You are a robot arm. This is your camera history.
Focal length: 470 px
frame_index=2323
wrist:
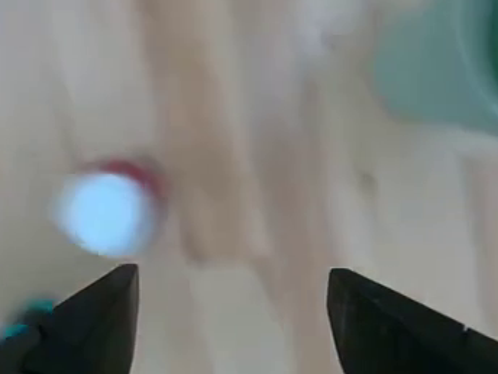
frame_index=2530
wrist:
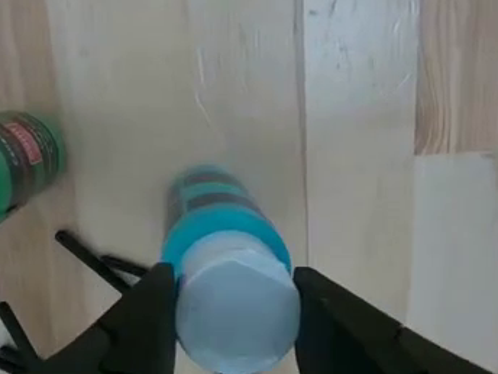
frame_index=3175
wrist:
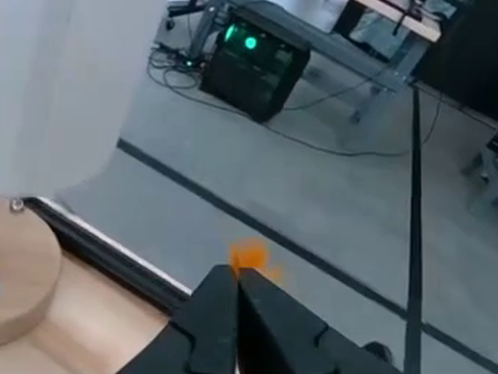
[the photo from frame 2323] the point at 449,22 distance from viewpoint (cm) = 16
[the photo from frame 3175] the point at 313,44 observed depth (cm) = 294
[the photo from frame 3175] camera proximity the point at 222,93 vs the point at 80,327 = point at 80,327
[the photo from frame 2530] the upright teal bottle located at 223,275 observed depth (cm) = 9
